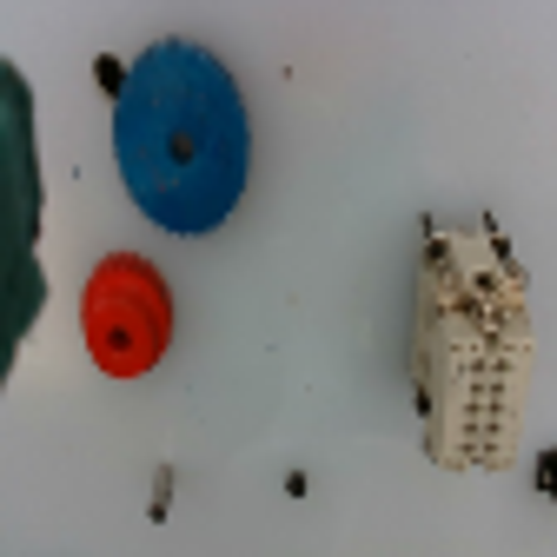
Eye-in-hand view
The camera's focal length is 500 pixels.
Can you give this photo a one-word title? Parts
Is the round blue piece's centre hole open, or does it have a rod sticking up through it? it looks open
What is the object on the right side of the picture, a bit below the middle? a cream block with holes
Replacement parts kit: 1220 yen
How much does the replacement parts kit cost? 1220 yen
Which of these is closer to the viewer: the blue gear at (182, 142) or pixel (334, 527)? the blue gear at (182, 142)
